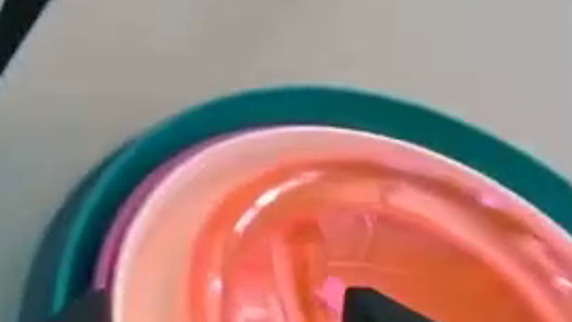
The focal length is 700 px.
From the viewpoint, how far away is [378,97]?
31.7cm

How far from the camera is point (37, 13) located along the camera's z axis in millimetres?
178

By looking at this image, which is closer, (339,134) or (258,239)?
(258,239)

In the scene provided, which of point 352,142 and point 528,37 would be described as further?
point 528,37

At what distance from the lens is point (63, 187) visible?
27.3 cm

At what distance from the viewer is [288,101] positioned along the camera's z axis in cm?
29.8

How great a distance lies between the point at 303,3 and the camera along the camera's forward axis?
0.429 meters

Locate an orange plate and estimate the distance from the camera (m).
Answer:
[435, 256], 0.271 m

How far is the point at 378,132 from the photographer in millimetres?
310

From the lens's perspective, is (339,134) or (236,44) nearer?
(339,134)

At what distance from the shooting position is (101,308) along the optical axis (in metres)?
0.094

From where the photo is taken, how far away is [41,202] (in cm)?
26.4

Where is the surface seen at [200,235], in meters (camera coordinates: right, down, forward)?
(-0.029, 0.024, 0.228)

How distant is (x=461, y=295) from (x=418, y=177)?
0.154 ft

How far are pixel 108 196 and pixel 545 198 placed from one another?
0.188m

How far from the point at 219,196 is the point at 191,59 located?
0.444ft

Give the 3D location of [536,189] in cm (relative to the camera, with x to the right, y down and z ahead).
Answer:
(10.4, 1.3, 31.7)

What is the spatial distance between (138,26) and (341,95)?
12.0 cm
